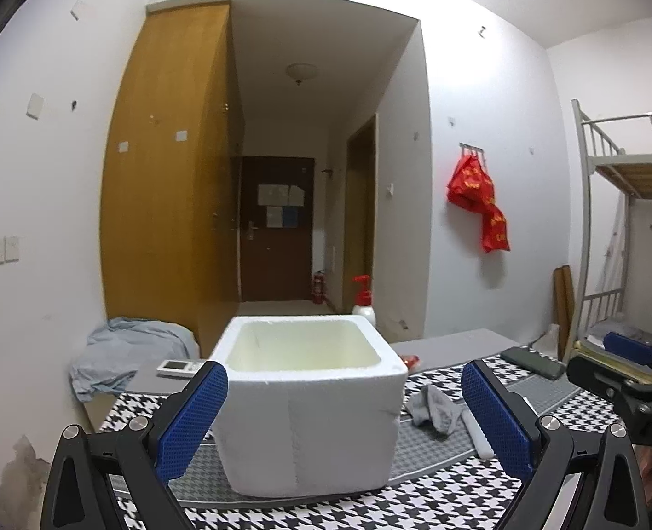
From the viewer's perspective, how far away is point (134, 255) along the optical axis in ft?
4.116

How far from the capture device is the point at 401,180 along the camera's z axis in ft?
5.955

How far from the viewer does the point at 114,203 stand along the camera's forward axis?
1.189 m

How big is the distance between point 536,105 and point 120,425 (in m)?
2.888

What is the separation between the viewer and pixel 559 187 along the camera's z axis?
5.669 ft

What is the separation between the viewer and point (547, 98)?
1608 millimetres

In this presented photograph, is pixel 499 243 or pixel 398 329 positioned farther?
pixel 398 329

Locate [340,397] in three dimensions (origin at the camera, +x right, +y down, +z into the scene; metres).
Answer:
(0.011, 0.109, 0.215)

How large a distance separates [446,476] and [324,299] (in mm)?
3710

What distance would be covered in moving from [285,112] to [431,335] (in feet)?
10.714

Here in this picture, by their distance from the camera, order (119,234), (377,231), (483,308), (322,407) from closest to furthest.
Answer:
(322,407) < (119,234) < (483,308) < (377,231)

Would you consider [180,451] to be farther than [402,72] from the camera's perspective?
No

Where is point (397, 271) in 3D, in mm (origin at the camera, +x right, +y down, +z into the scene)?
(489, 44, 1907)

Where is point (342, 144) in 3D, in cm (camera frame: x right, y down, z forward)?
(17.5, -143.7, 315.5)

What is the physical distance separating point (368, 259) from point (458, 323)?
3.996ft

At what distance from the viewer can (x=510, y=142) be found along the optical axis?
155.7 centimetres

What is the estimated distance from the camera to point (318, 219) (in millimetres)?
4014

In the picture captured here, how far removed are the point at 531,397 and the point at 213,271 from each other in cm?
196.4

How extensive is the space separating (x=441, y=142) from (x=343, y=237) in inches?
70.34

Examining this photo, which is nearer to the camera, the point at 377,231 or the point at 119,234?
the point at 119,234

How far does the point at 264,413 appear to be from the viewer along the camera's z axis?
208mm

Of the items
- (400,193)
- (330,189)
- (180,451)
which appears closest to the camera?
(180,451)

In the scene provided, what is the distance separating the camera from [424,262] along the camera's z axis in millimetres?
1569
